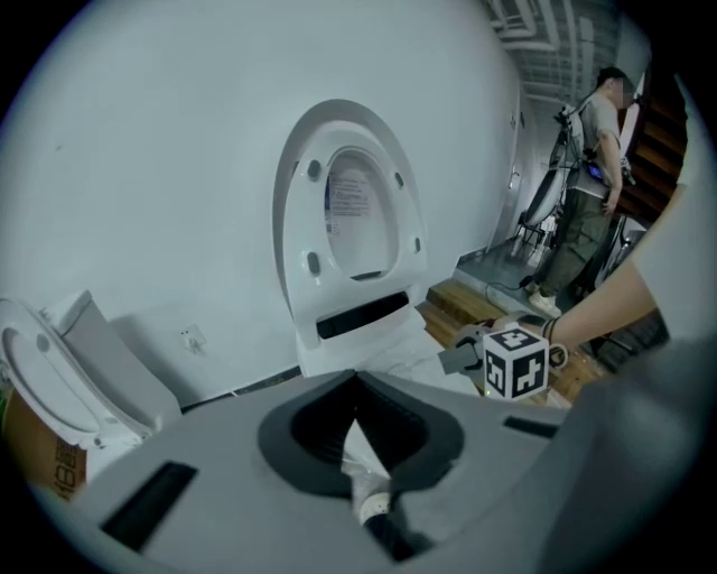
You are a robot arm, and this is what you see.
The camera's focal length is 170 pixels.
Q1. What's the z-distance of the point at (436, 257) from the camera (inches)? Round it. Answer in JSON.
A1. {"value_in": 39}

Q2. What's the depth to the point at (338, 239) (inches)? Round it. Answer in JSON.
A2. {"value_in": 16}

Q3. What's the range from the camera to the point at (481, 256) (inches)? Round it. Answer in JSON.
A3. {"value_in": 64}

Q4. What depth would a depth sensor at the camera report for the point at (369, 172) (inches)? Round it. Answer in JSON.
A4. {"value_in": 15}

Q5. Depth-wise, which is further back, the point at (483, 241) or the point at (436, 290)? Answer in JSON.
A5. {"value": "point at (483, 241)"}

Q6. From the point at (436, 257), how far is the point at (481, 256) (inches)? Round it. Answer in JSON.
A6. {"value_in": 44}

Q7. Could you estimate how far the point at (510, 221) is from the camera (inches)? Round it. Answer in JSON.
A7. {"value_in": 81}

